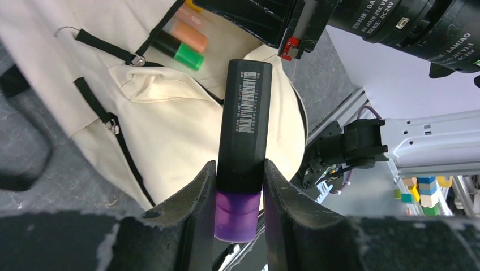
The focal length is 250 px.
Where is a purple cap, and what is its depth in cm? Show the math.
Location: (237, 206)
Edges: (235, 242), (238, 194)
Size in pixels = √((238 − 235)² + (242 − 194)²) = 48 px
True size ≈ 2.7 cm
Depth = focal length × true size ÷ size in pixels = 250 × 2.7 ÷ 48 = 14.1 cm
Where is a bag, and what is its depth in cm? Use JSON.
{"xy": [137, 114], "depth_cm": 25.4}
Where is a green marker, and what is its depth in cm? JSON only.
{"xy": [165, 43], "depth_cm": 28.2}
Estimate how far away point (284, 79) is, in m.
0.40
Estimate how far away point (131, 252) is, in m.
0.04
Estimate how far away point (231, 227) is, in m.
0.13
